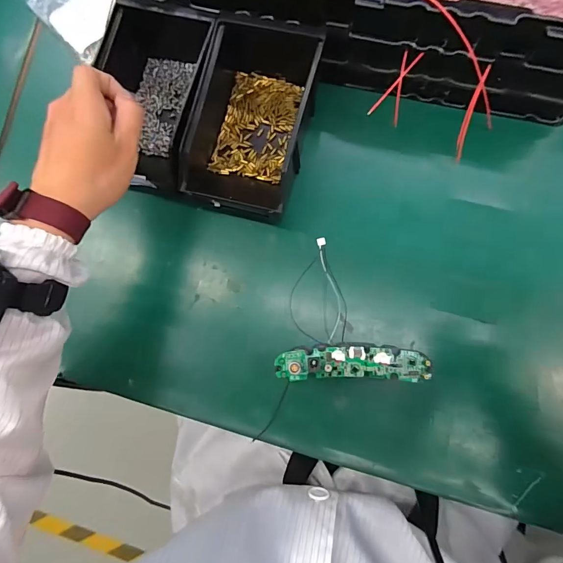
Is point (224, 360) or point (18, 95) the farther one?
point (18, 95)

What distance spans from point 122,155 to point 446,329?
0.331 m

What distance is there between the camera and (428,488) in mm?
357

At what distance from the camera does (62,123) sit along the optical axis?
0.927 feet

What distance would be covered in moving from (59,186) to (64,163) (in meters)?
0.018

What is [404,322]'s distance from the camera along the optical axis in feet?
1.241

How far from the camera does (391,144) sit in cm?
40.6

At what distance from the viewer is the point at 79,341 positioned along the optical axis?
40.5 centimetres

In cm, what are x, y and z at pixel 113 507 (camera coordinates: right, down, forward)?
(-49.3, 66.3, 113.7)

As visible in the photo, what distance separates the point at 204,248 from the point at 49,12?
33.6cm

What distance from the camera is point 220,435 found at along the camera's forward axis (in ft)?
1.744

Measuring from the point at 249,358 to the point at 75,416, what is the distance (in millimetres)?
551

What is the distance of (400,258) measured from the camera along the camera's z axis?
0.387 m

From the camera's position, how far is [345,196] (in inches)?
15.64

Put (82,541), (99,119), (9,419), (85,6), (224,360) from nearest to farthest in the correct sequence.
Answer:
1. (9,419)
2. (99,119)
3. (224,360)
4. (85,6)
5. (82,541)

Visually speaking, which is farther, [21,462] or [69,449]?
[69,449]

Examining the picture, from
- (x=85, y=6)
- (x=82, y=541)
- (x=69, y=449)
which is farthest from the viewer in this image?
(x=82, y=541)

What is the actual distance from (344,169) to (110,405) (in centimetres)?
70.0

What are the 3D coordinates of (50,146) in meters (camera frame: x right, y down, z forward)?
(-0.174, -0.102, 0.285)

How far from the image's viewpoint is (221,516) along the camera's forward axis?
32.2 centimetres

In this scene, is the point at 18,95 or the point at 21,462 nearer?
the point at 21,462

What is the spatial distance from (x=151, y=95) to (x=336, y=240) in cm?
26.3

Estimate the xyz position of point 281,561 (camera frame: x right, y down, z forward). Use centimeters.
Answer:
(0.0, 22.2, 30.8)
